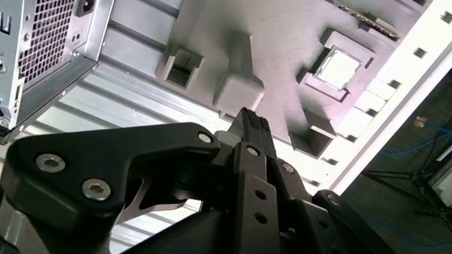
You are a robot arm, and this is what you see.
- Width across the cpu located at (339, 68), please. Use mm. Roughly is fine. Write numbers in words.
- Thirty-five millimetres
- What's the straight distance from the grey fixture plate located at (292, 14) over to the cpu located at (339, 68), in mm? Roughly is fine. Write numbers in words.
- Seventy-four millimetres
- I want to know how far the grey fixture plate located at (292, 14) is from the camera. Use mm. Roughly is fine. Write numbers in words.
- Three hundred twenty millimetres
